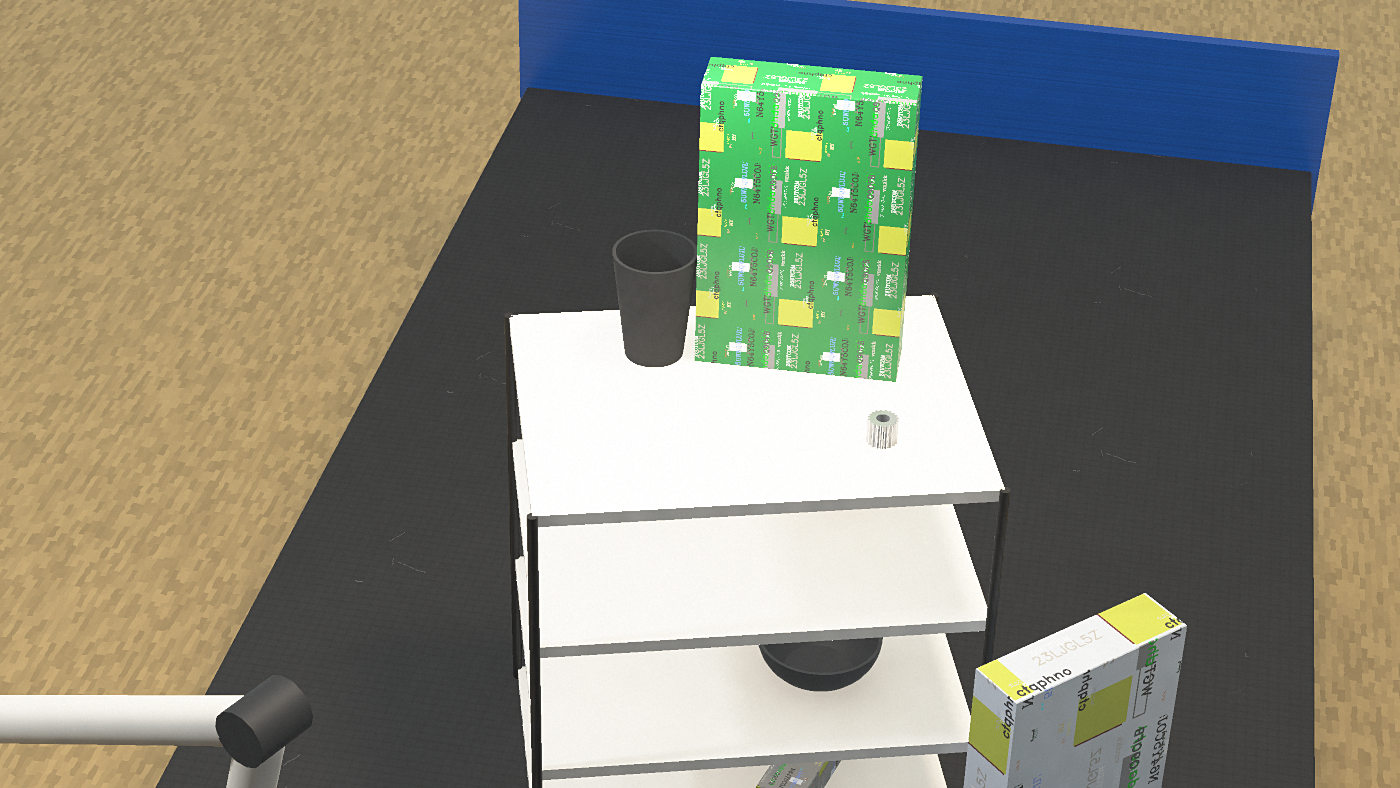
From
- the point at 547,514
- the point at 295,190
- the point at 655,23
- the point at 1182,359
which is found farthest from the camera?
the point at 295,190

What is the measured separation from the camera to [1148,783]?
2396 mm

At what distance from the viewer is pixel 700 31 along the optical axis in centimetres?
364.6

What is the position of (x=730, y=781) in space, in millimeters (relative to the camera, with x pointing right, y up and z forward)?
(29, -374, 2538)

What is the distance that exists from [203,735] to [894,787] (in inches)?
28.69

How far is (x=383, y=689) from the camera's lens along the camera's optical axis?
2.657m

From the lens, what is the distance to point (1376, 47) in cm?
540.1

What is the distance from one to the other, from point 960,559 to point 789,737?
0.223 metres

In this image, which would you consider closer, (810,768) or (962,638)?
(810,768)

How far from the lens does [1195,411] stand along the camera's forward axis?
10.174 ft

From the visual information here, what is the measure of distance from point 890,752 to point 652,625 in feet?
0.860

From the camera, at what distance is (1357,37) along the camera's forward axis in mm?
5437

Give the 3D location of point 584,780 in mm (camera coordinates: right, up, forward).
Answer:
(-111, -373, 2535)

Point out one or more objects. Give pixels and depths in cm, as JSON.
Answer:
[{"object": "cup", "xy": [654, 294], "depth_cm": 231.3}]

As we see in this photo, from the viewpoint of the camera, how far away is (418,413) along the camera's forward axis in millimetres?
3064

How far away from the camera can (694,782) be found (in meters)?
2.536

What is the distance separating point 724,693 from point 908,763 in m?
0.240

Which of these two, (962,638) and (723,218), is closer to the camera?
(723,218)
